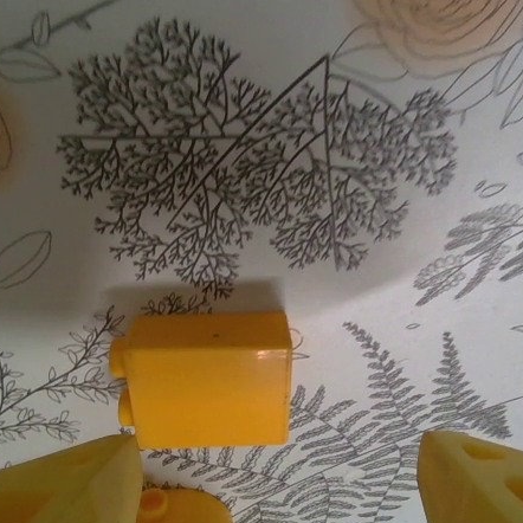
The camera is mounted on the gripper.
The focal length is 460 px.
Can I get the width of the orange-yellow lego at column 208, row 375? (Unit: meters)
around 0.038 meters

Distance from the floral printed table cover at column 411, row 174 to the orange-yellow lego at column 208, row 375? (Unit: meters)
around 0.065 meters

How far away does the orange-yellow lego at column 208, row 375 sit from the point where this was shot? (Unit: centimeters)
around 10.7 centimeters

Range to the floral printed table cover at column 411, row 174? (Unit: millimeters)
around 105 millimeters

